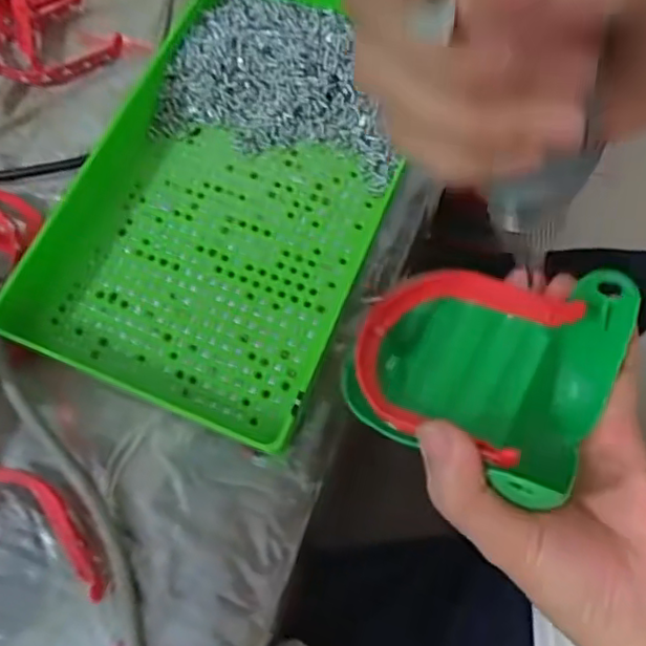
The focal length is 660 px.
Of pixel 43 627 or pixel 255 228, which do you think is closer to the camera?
pixel 43 627

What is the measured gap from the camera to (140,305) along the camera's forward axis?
32.4 cm

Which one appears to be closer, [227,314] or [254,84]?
[227,314]

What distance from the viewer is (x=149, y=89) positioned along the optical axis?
0.357 m

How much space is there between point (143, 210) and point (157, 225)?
1.3 cm

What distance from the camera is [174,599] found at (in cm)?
28.5

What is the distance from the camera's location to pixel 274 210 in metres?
0.342

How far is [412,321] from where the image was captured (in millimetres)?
293

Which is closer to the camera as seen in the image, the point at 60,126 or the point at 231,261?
the point at 231,261

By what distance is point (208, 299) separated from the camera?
12.79 inches

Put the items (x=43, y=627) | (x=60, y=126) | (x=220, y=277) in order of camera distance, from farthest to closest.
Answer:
(x=60, y=126) → (x=220, y=277) → (x=43, y=627)

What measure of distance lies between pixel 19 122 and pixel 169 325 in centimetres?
17.5

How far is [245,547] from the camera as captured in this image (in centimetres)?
29.4

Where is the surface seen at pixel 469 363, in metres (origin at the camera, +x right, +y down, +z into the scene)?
(0.059, 0.016, 0.266)

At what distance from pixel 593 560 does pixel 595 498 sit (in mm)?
33

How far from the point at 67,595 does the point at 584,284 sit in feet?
0.820

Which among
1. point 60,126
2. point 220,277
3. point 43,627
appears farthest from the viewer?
point 60,126

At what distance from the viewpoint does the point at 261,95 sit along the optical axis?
35.6cm

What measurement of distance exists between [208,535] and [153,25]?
31.0 centimetres

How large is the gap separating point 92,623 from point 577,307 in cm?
23.8

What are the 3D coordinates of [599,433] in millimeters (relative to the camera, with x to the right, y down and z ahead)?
(112, 45, 266)

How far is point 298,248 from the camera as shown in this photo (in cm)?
33.4

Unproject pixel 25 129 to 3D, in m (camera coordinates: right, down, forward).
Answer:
(-0.175, -0.114, 0.387)
